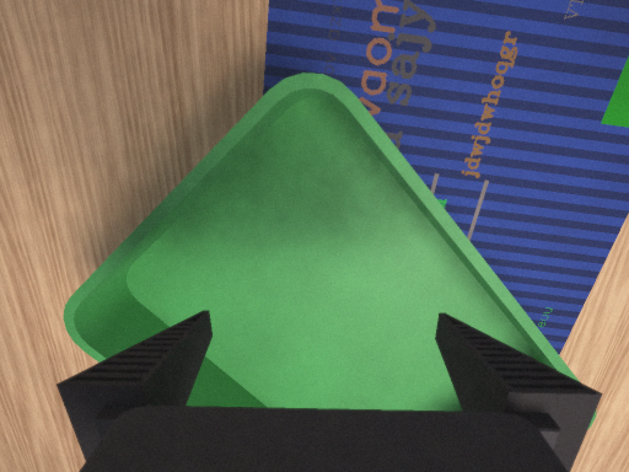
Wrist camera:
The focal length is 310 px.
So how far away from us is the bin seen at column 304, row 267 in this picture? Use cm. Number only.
21.6

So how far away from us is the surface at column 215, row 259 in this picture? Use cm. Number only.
21.6

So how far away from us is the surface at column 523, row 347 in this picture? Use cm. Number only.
23.4

